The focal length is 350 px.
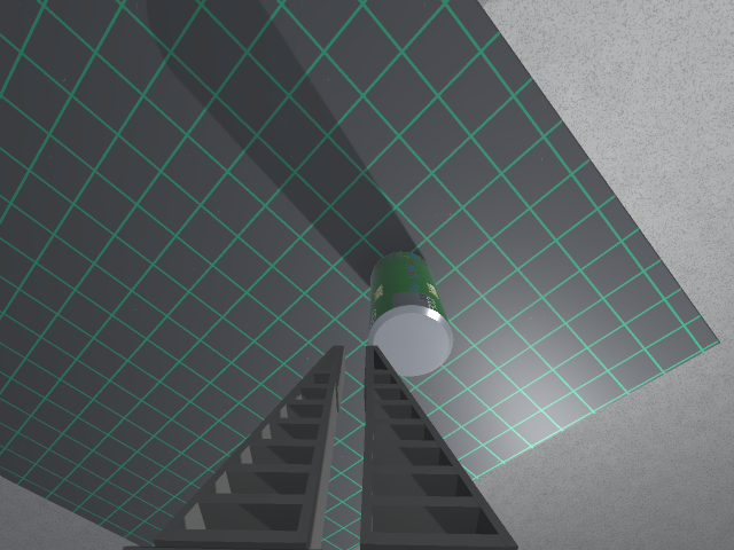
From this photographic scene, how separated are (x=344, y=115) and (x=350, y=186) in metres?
0.06

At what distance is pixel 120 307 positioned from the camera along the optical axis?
0.40 metres

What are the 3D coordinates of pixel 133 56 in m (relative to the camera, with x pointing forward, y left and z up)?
(0.297, 0.201, 0.188)

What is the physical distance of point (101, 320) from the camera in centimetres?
40.9

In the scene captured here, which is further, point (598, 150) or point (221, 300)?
point (598, 150)

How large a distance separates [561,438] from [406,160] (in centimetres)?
150.0

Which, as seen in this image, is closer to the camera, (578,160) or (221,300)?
(578,160)

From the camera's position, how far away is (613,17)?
822 millimetres

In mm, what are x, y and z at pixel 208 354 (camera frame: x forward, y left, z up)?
(425, 195, -98)

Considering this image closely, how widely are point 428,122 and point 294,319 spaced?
25.1 cm

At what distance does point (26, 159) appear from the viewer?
0.34 m

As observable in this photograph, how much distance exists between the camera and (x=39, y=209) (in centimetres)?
35.5

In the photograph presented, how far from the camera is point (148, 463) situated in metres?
0.51

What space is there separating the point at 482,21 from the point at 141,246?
38.8 centimetres

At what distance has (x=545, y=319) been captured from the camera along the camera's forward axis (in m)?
0.39

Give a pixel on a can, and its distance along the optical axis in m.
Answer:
(407, 315), 0.254 m

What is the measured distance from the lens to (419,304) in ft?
0.84

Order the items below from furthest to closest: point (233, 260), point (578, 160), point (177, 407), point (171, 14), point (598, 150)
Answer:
point (598, 150), point (177, 407), point (233, 260), point (578, 160), point (171, 14)
